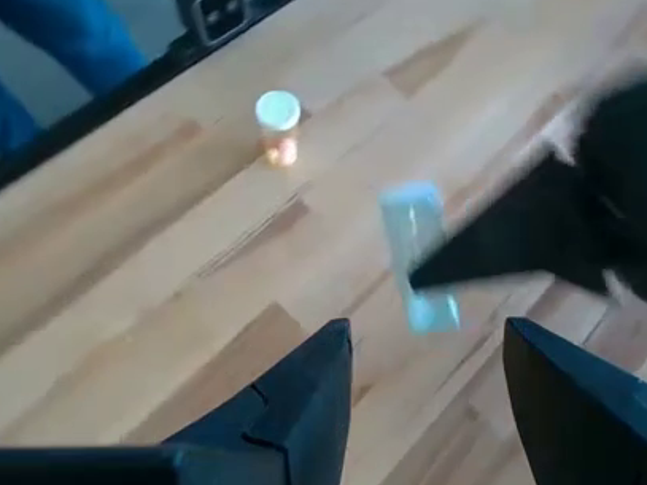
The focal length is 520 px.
[request] What is the true 3D distance from the spot at [617, 10] to the spot at [329, 26]? Roughly is fine. Say it as you would aloud.
[reply] Twenty-eight centimetres
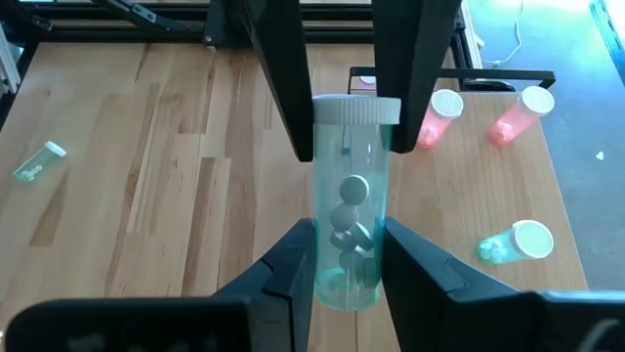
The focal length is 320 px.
[request] What is the true 3D distance from the spot at [568, 170] to the spot at [430, 243]? Roughly is fine. Say it as you would aloud.
[reply] One hundred sixty-nine centimetres
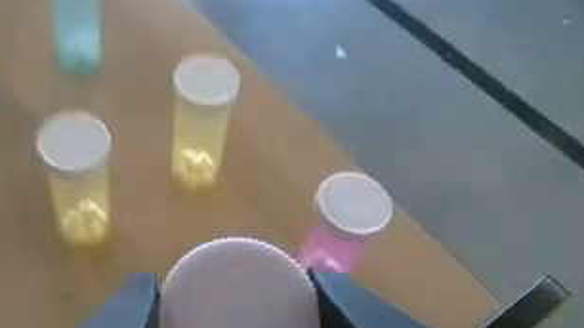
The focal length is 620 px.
[request] What is the true 3D distance from the spot at [401, 317] to the spot at [541, 60]? Roughly is fine. Say it as you would aloud.
[reply] Two hundred seven centimetres
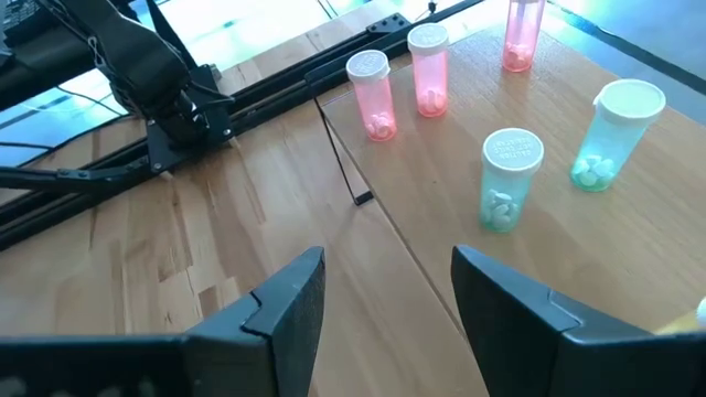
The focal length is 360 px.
[request] What is the true 3D distance from the spot at [264, 291] to the spot at [305, 57]? Roughly is fine. Say it as you would aloud.
[reply] Sixty centimetres
